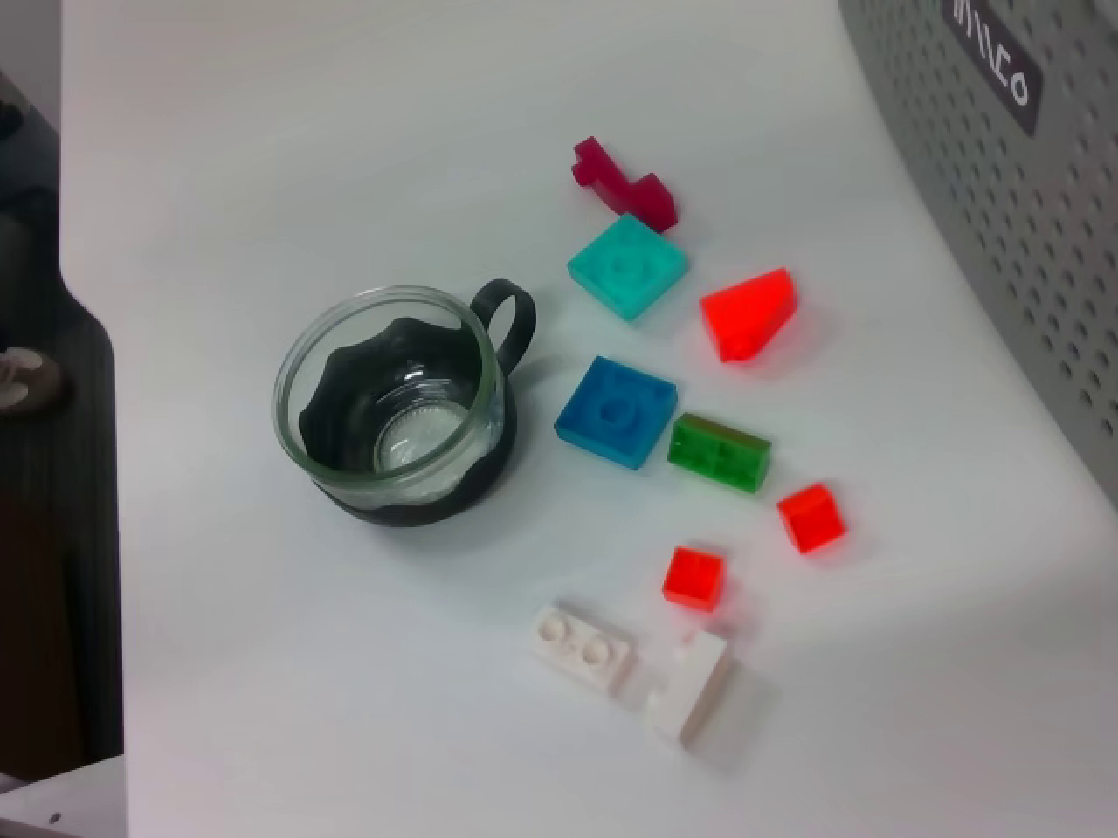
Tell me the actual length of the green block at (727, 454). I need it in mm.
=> It comes to about 32 mm.
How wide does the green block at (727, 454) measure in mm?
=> Roughly 17 mm.
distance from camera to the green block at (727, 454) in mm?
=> It's roughly 345 mm from the lens.
